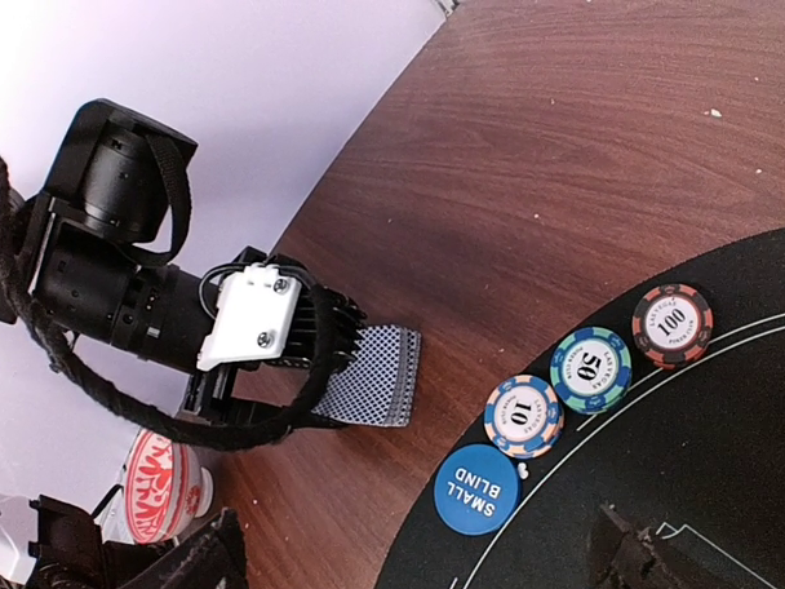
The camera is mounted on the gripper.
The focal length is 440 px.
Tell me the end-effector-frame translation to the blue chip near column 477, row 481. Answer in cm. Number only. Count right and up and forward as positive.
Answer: [3.1, -8.0, 9.5]
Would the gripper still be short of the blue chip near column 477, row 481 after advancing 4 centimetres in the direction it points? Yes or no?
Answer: Yes
